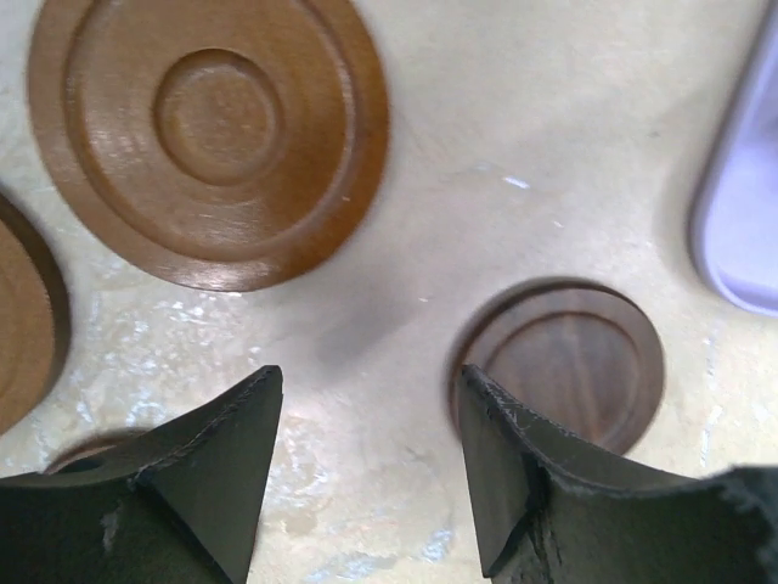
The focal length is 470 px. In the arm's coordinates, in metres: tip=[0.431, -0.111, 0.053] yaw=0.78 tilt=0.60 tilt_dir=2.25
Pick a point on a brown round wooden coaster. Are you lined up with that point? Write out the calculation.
Brown round wooden coaster: pixel (33, 297)
Where the gripper would land if it went straight down: (366, 340)
Error right in the image ≈ -0.111 m
Error up in the image ≈ 0.021 m
Image right, in the arm's axes = (cos(yaw), sin(yaw)) = (cos(0.78), sin(0.78)) = (0.711, 0.703)
Image up, in the arm's axes = (-sin(yaw), cos(yaw)) = (-0.703, 0.711)
Move = error right * image right + error up * image up = -0.111 * (0.711, 0.703) + 0.021 * (-0.703, 0.711) = (-0.094, -0.063) m
New position = tip + move = (0.431, -0.111) + (-0.094, -0.063) = (0.337, -0.174) m
Length of the move = sqrt((-0.094)^2 + (-0.063)^2) = 0.113 m
Lined up (within 0.02 m)? 0.113 >= 0.02, so no
